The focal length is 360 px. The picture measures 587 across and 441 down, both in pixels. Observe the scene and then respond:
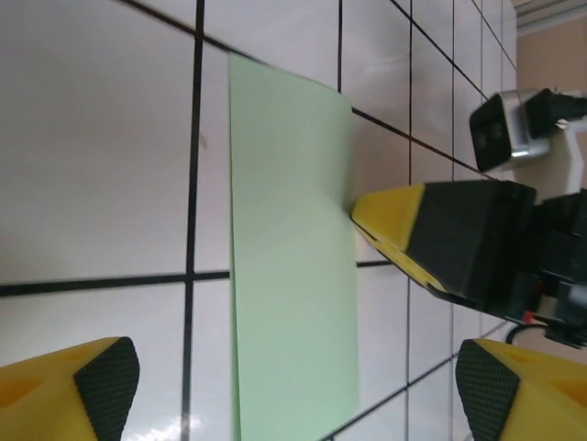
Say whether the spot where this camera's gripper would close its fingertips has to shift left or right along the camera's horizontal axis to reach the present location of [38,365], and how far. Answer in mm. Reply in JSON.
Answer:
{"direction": "left", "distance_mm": 54}

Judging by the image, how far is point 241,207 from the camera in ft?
0.545

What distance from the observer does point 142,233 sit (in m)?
0.132

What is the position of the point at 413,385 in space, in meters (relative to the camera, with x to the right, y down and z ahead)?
(0.100, 0.133, 0.296)

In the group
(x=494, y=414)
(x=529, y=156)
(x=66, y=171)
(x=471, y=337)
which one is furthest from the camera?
(x=471, y=337)

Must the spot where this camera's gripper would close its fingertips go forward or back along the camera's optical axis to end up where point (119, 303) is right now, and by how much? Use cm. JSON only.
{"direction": "forward", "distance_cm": 3.2}

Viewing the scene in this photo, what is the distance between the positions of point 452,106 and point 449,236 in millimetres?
254

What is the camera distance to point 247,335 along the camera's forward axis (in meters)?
0.168

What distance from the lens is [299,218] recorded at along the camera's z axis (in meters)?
0.196

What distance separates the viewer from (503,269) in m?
0.173

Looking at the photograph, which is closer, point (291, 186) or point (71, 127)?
point (71, 127)

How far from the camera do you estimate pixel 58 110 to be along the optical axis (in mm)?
113

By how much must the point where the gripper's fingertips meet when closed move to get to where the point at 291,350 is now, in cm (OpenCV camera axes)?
(-0.2, 3.3, 9.6)

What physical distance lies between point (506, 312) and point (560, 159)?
0.094 metres

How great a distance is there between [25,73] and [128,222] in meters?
0.054

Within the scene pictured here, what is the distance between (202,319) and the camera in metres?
0.150

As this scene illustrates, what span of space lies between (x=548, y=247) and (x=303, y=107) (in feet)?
0.444

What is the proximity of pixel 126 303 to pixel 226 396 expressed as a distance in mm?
64

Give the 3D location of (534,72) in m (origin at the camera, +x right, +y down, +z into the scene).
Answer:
(0.435, -0.270, 0.645)

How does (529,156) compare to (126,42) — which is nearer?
(126,42)

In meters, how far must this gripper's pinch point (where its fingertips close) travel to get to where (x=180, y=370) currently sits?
0.071

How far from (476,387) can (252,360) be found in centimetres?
10.9

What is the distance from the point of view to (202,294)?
0.494ft

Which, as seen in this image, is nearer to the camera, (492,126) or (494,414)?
(494,414)

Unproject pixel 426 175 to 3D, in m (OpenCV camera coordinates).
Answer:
(0.118, -0.041, 0.320)

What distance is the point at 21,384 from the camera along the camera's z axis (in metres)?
0.072

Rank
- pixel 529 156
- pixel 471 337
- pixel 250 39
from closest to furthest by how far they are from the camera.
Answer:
pixel 250 39 < pixel 529 156 < pixel 471 337
